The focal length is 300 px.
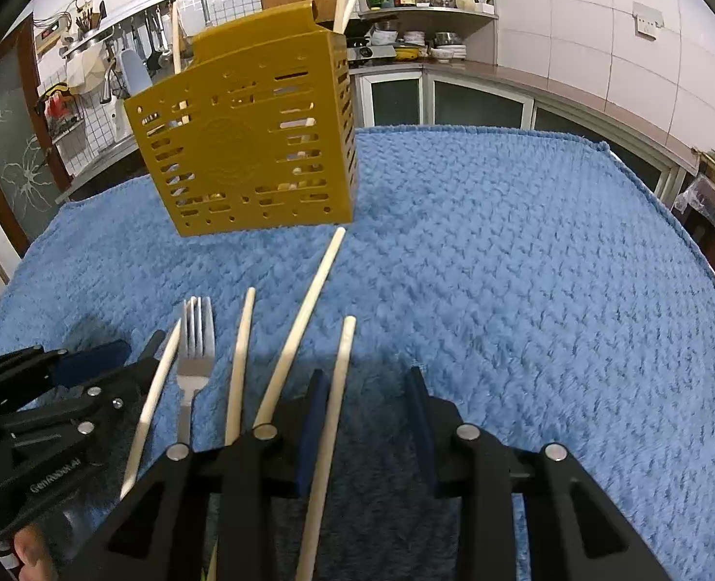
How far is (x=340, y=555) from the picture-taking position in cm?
7.7

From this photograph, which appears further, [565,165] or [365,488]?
[565,165]

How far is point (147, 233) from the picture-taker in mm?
239

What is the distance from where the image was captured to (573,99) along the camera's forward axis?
0.57 m

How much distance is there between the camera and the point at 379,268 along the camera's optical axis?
0.17 meters

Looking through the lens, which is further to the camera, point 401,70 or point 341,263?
point 401,70

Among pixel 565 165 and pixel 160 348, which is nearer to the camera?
pixel 160 348

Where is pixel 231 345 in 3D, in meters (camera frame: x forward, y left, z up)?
(0.145, 0.066, -0.028)

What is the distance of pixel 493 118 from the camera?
2.861ft

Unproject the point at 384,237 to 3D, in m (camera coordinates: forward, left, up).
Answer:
(0.190, -0.017, 0.034)

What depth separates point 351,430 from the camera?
0.367 feet

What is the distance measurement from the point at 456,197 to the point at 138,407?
0.26 meters

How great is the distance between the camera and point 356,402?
0.395 feet

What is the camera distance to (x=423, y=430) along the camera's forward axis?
8.1 centimetres

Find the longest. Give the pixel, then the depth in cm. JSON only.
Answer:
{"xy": [306, 320], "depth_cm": 14.7}

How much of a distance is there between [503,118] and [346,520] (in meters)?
1.14

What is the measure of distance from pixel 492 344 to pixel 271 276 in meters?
0.13

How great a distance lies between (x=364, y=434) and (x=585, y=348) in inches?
4.70
